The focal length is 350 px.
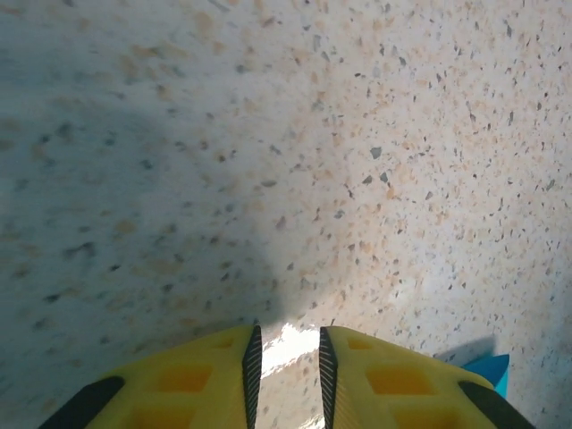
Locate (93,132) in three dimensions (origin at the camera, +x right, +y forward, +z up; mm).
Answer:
(-40, 72, 17)

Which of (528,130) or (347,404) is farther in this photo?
(528,130)

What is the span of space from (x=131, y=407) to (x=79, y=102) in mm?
58

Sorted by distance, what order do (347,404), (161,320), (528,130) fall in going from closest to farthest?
(347,404)
(161,320)
(528,130)

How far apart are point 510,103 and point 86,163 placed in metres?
0.150

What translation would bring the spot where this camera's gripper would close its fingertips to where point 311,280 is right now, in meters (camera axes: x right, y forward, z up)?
(0.006, 0.011, 0.015)

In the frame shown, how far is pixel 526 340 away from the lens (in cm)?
17.2

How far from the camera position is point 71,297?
0.074 metres

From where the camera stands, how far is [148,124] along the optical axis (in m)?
0.076

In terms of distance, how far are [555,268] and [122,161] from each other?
0.203 metres

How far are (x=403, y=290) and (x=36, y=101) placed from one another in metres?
0.117

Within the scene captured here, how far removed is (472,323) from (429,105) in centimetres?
9.5

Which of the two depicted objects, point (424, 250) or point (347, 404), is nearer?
point (347, 404)

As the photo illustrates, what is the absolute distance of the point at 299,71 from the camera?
0.092 meters

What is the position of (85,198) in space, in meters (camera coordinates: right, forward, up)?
(-0.042, 0.073, 0.003)

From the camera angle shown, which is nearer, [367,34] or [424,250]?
[367,34]

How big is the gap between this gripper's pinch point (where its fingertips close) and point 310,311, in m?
0.015

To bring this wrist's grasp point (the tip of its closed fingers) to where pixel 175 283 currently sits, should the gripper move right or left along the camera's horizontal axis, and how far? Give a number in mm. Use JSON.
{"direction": "left", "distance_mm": 28}

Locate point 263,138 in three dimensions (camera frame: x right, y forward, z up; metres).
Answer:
(-0.006, 0.090, 0.019)

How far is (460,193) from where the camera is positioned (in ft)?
0.428

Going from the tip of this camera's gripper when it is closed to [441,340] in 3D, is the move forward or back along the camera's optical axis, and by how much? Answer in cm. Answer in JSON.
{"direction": "forward", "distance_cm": 4.6}

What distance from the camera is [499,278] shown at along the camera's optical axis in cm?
15.1

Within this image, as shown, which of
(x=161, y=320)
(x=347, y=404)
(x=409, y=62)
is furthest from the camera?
(x=409, y=62)

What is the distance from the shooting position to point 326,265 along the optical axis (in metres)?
0.106

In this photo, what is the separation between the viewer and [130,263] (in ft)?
0.260

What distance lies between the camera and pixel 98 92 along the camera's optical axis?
2.80 inches
